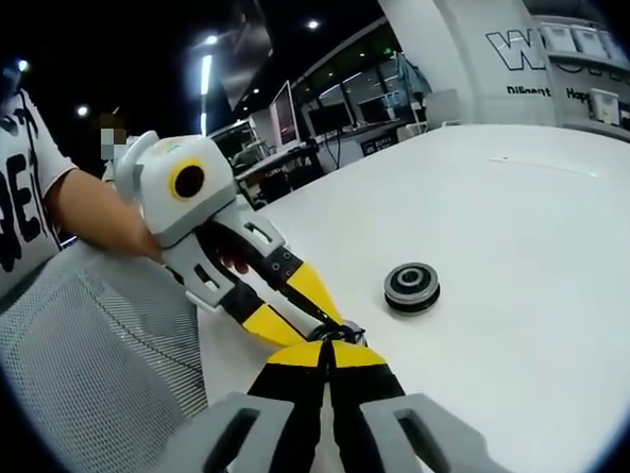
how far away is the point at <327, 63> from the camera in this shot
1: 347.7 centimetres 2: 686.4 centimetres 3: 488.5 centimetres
1
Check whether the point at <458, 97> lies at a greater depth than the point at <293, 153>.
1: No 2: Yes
2
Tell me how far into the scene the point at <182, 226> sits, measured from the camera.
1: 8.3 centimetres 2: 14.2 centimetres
2
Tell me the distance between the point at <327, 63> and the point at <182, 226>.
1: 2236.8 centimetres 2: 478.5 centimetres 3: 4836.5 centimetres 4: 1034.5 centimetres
2
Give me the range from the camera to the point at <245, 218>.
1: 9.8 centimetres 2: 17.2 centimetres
2
